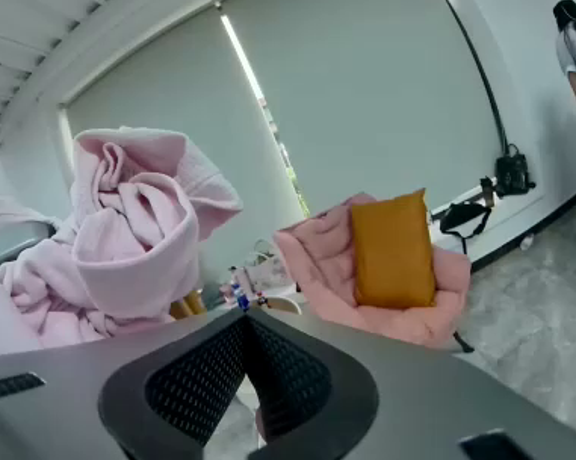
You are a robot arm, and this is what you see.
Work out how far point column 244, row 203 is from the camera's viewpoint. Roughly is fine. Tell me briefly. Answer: 5 feet, roughly.
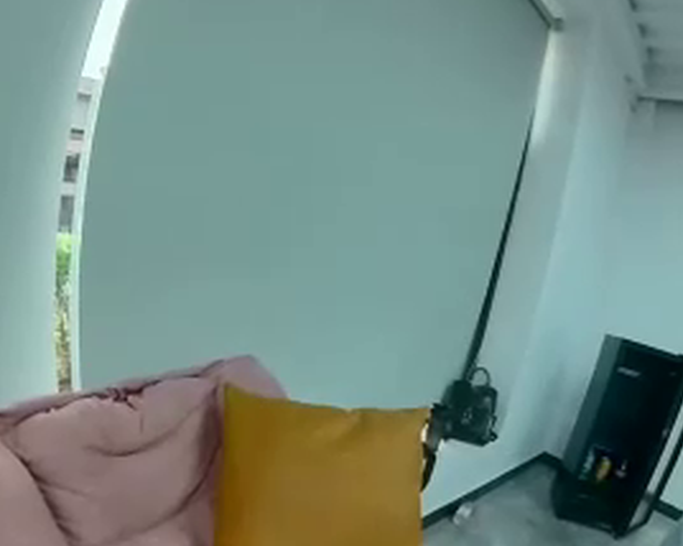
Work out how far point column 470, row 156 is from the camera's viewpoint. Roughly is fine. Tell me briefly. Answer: 5 feet, roughly.
